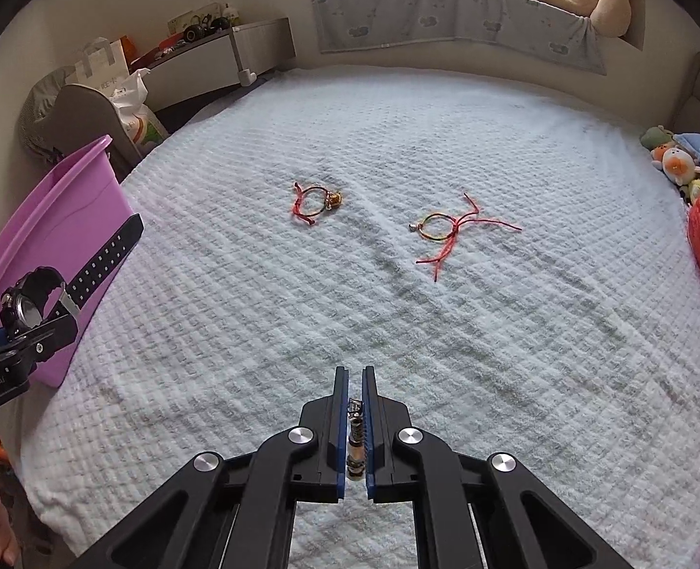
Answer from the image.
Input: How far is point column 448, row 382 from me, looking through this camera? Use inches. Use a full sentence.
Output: The range from the camera to point column 448, row 382 is 9.0 in.
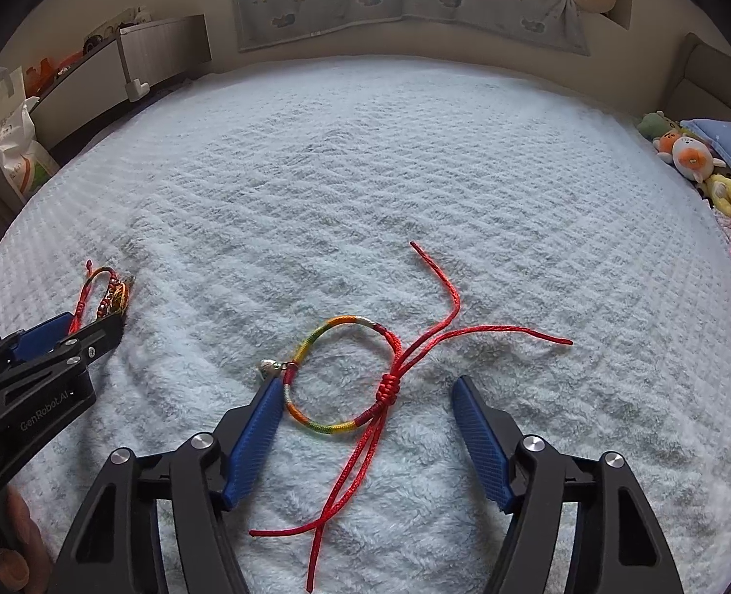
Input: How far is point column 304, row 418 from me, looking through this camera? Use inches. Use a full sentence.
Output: The range from the camera to point column 304, row 418 is 4.0 in.
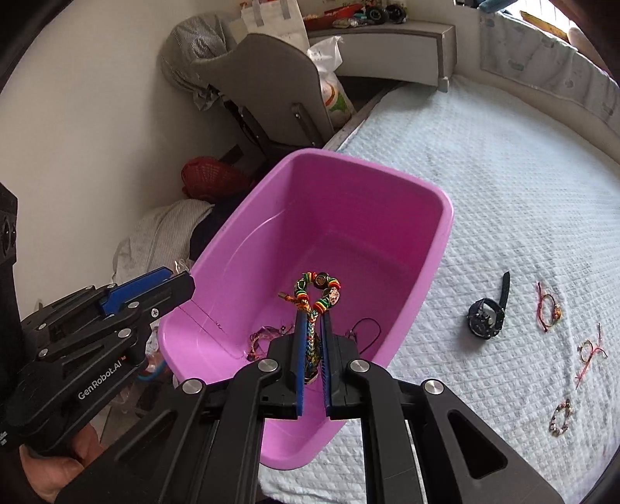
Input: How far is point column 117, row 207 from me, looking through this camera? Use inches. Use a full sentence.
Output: The range from the camera to point column 117, row 207 is 31.3 in.
